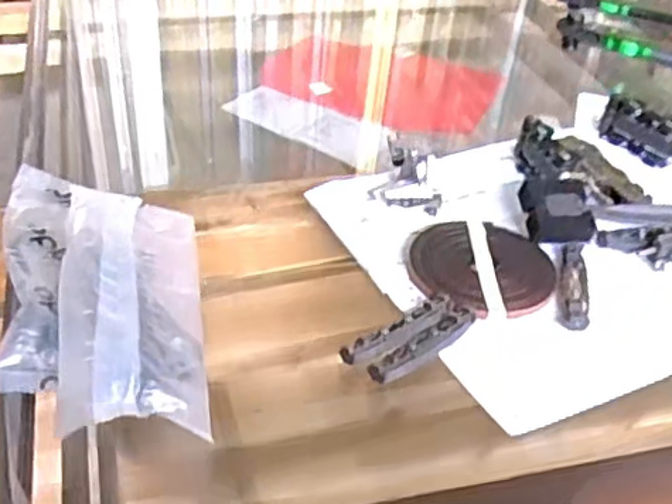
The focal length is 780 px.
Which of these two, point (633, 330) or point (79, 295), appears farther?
point (633, 330)

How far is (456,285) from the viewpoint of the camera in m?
0.419

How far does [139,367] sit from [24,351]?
0.054m

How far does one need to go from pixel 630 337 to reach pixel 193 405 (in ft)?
0.721

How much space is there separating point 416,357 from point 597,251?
14.1cm

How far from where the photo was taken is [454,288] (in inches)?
16.38

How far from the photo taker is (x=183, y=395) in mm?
336

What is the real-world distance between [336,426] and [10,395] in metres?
0.300

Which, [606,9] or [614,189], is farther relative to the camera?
[606,9]

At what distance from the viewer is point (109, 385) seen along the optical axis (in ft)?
1.036

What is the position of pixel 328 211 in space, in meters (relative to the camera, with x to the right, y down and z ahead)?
(-0.004, -0.024, 0.470)

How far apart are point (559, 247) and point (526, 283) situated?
40 millimetres

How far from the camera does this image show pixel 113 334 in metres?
0.335

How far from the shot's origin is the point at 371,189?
0.493 m

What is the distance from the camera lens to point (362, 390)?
23.38 inches

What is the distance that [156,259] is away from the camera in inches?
15.97

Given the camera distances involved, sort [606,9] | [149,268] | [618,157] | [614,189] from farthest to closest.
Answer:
[606,9], [618,157], [614,189], [149,268]

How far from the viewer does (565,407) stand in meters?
0.363

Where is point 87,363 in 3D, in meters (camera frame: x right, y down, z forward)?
(-0.103, 0.046, 0.320)

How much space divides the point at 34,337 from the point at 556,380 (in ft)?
0.792

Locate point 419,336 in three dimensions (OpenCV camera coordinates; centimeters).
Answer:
(4.1, 4.1, 38.5)

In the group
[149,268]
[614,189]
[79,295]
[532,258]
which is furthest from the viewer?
[614,189]

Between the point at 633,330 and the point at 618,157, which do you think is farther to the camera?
the point at 618,157
